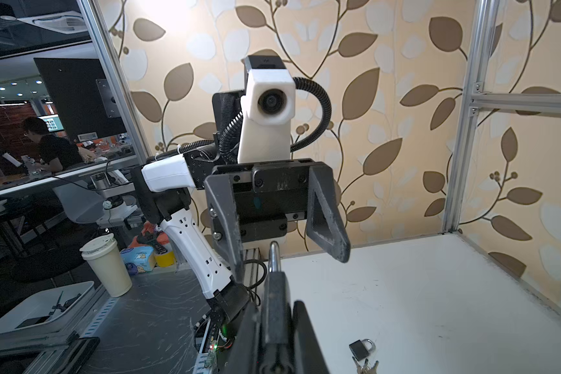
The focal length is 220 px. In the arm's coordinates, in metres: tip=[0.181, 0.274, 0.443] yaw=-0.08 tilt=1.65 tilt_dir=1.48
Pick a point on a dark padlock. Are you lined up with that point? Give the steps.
Dark padlock: pixel (274, 313)
Going straight down, the gripper lands at: (274, 313)
Error right in the picture ~ 0.002 m
Error up in the picture ~ -0.012 m
Picture right, in the arm's axes = (cos(yaw), sin(yaw)) = (cos(-0.08), sin(-0.08)) = (0.997, -0.080)
Picture up, in the arm's axes = (-sin(yaw), cos(yaw)) = (0.080, 0.997)
Move = error right * picture right + error up * picture up = 0.002 * (0.997, -0.080) + (-0.012) * (0.080, 0.997) = (0.001, -0.012) m
New position = tip + move = (0.181, 0.274) + (0.001, -0.012) = (0.182, 0.262) m
Distance to move = sqrt(0.001**2 + (-0.012)**2) = 0.012 m
Lined up (within 0.02 m)? 0.012 < 0.02, so yes
